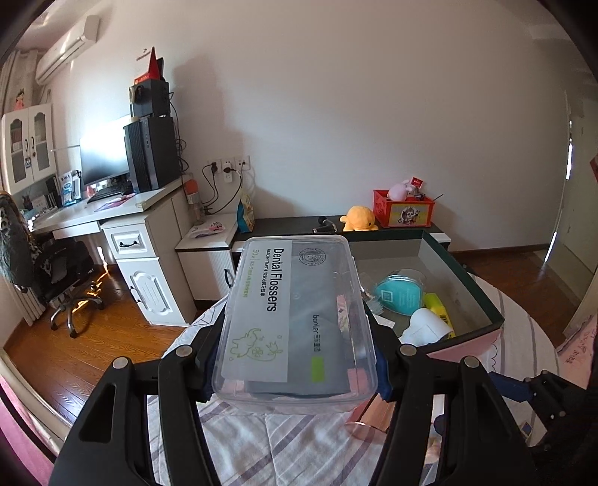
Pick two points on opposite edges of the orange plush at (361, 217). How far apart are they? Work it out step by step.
Actual size ≈ 19.2 cm
Opposite edges: (339, 219), (375, 217)
Size in the image = √((375 − 339)² + (219 − 217)²) = 36 px
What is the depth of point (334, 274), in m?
0.10
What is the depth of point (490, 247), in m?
1.55
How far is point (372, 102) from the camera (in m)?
1.08
